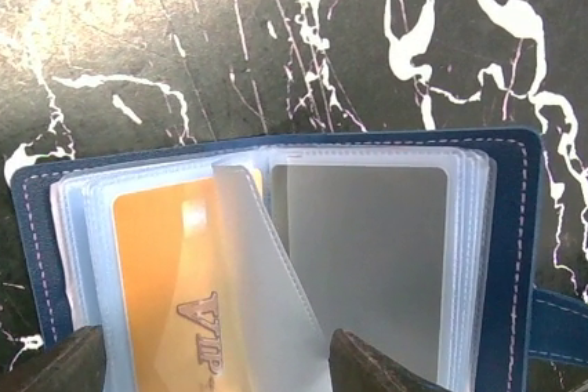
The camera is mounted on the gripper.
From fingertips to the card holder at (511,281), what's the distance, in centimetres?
7.8 cm
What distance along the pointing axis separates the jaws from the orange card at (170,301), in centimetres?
1.6 cm
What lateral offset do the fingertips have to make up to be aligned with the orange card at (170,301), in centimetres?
1.4 cm left
